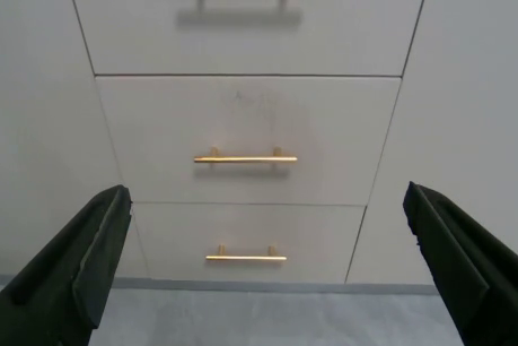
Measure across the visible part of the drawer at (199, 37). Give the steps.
Real size ≈ 41.8 cm
Edges: (86, 37), (411, 37)
Size in the image = 411 - 86 = 325 px
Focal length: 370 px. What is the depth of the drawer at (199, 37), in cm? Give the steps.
Depth = focal length · real size / size in the image = 370 · 41.8 / 325 = 47.6 cm
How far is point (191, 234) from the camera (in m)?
0.744
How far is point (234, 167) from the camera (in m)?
0.618
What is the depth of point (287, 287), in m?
0.844
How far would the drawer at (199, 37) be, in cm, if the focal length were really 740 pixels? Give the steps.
Depth = focal length · real size / size in the image = 740 · 41.8 / 325 = 95.2 cm
